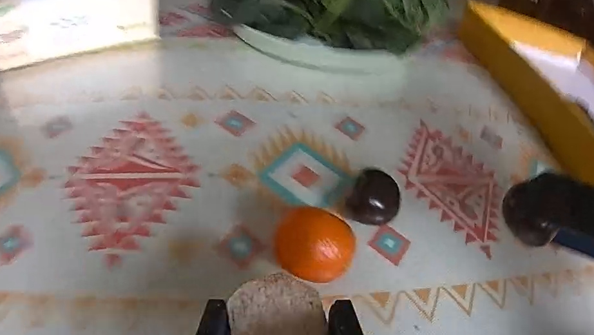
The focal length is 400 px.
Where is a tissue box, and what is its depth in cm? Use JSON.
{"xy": [71, 12], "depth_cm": 24.3}
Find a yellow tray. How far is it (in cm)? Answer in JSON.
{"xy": [569, 107], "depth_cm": 23.9}
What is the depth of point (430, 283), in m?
0.175
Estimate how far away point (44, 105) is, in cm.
23.1
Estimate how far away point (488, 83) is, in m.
0.325
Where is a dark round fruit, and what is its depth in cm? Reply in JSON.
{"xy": [372, 196], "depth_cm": 17.8}
